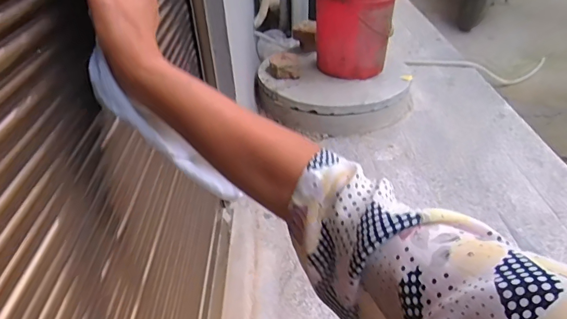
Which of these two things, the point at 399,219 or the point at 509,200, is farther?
the point at 509,200

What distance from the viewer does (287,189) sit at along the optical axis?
1.198 feet

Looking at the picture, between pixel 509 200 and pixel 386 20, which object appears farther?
pixel 386 20

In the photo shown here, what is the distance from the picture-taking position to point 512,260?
23.3 centimetres

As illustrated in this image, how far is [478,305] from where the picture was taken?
22.1cm

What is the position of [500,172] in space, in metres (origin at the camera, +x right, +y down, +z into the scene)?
(0.679, 0.042, 1.274)

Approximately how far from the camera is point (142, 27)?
351mm

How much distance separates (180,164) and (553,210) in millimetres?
1138

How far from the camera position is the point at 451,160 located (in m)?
1.370

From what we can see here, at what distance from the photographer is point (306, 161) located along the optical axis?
1.166ft

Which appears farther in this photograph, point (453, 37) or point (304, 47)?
point (453, 37)

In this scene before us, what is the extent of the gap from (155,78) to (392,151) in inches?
45.31

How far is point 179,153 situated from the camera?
0.435 meters

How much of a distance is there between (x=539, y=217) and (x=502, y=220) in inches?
4.15

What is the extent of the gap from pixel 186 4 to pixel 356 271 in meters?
0.674

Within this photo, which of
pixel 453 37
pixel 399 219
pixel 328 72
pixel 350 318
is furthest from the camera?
pixel 453 37

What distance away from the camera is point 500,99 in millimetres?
1629

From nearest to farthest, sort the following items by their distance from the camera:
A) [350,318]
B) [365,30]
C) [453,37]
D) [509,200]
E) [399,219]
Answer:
[399,219] → [350,318] → [509,200] → [365,30] → [453,37]

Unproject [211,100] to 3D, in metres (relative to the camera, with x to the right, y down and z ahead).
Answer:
(-0.064, -0.052, 0.358)

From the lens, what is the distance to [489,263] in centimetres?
24.0

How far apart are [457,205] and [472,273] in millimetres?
1015

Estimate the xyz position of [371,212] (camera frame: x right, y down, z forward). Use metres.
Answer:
(0.066, 0.040, 0.305)

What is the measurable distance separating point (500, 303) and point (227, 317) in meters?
0.756
